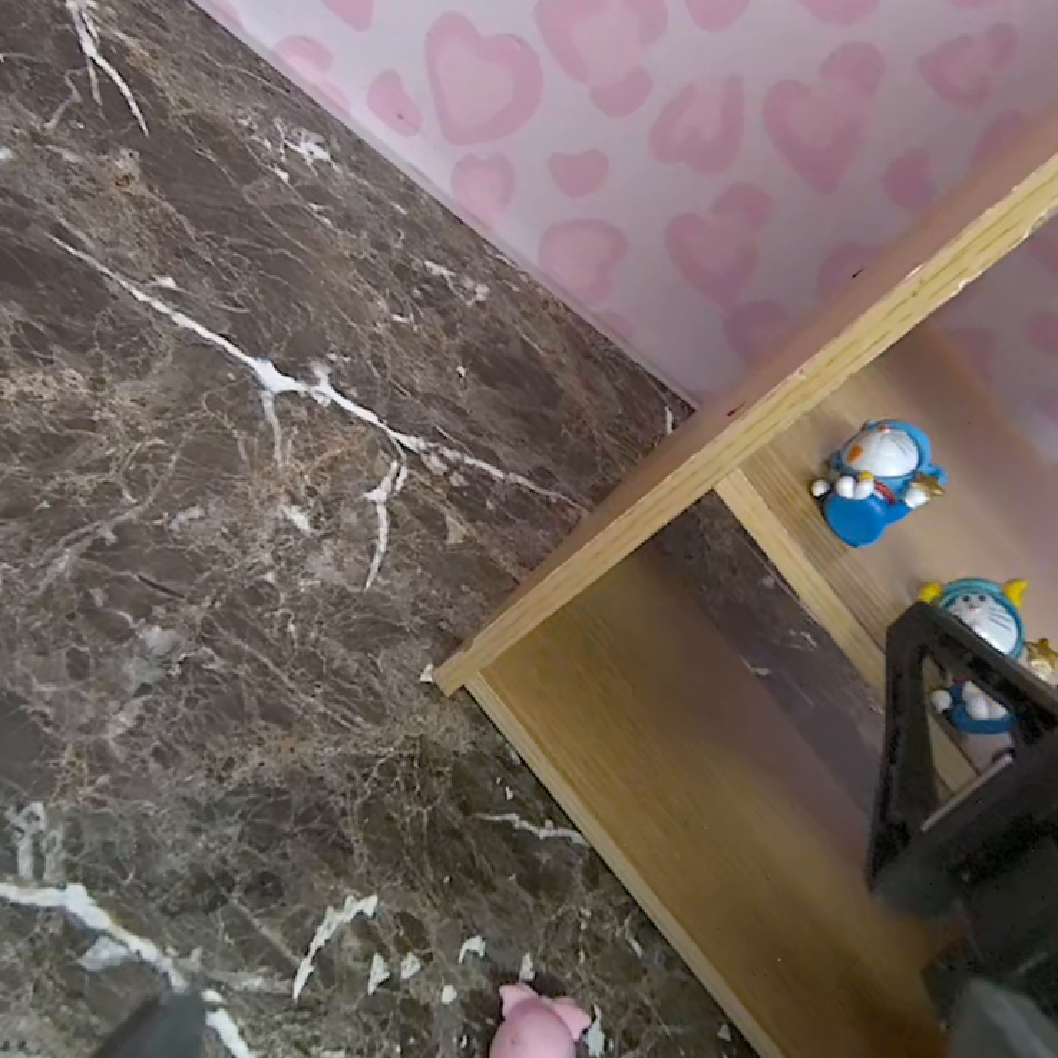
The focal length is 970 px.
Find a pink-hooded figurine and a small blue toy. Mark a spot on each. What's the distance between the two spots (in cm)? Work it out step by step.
Pink-hooded figurine: at (534, 1048), depth ≈ 32.9 cm
Small blue toy: at (878, 480), depth ≈ 31.5 cm
Difference across the image ≈ 21.4 cm
Depth difference = 32.9 - 31.5 = 1.4 cm
Distance = √(difference across the image² + depth difference²) = √(21.4² + 1.4²) = 21.4 cm
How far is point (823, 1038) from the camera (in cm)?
42.0
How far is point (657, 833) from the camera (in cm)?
41.6
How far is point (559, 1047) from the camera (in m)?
0.333
